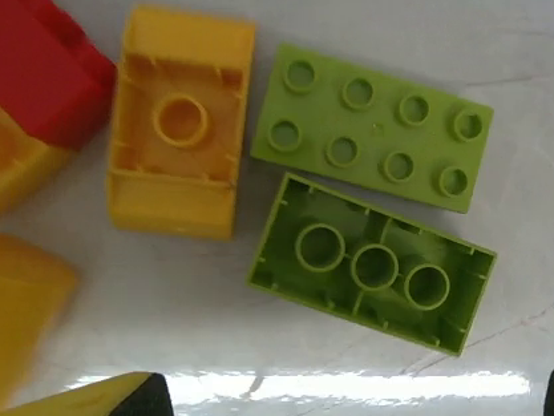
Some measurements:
Q1. If the photo is rotated 90 degrees clockwise, which ends up farther left: the upturned green brick at [372, 267] or the studs-up green brick at [372, 128]?
A1. the upturned green brick

Q2. Which is nearer the right edge of the frame, the yellow brick at [180, 121] or the upturned green brick at [372, 267]?
A2. the upturned green brick

Q3. If the yellow brick at [180, 121] and the upturned green brick at [372, 267] were both pushed leftward across the camera's view, which of the upturned green brick at [372, 267] or the yellow brick at [180, 121] would be in the lead?
A3. the yellow brick

Q4. Does a leftward nudge carry the studs-up green brick at [372, 128] toward the centre or away from the centre of the image?
A4. toward the centre

Q5. After rotating the image 180 degrees, would the upturned green brick at [372, 267] be shown lower than the yellow brick at [180, 121]?
A5. no

